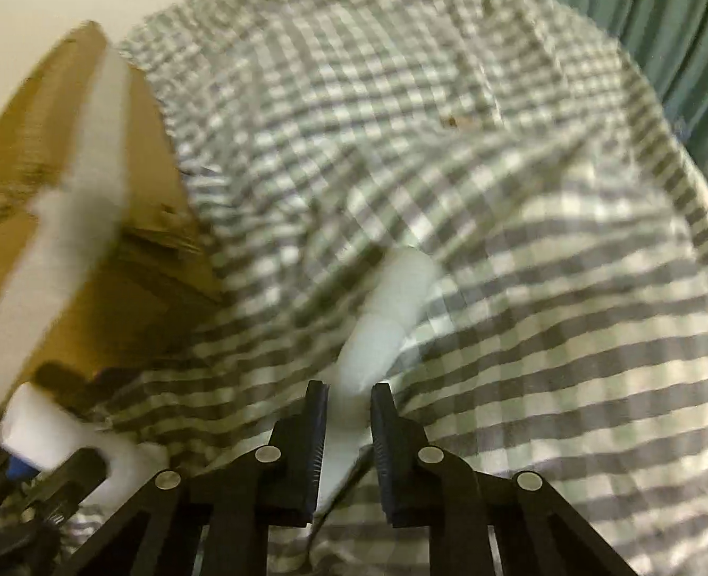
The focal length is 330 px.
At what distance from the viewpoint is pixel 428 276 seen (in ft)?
0.44

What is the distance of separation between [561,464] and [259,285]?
0.17m

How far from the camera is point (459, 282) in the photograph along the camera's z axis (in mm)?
133

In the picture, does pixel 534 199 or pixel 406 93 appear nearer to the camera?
pixel 534 199

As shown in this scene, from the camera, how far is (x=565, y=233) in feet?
0.36

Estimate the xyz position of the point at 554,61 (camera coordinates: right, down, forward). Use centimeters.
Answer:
(16.8, -19.3, 18.7)

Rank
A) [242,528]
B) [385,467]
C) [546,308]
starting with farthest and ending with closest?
[546,308], [385,467], [242,528]

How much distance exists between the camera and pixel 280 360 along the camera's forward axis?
0.561ft

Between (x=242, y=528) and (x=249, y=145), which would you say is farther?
(x=249, y=145)

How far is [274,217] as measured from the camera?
19.8 centimetres

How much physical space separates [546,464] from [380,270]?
110 mm

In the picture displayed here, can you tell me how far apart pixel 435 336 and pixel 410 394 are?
0.088 feet

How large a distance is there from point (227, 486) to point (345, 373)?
68mm

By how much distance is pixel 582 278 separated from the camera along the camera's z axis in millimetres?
103

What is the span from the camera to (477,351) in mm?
122

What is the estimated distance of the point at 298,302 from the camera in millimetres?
182

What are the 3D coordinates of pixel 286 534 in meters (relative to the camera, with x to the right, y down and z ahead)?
(-0.031, 0.113, 0.118)
